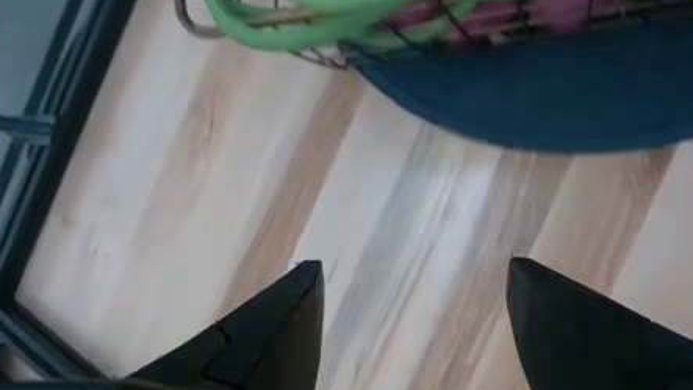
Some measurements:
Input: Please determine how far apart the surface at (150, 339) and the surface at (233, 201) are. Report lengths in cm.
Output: It's about 11.8 cm.
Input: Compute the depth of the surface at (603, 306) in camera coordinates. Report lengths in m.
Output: Depth: 0.079 m.
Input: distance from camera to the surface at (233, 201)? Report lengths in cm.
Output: Around 35.2 cm.
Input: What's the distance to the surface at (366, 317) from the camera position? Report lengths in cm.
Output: About 30.2 cm from the camera.
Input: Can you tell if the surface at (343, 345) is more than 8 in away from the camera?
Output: yes
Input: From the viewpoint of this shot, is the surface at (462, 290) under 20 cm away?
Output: no
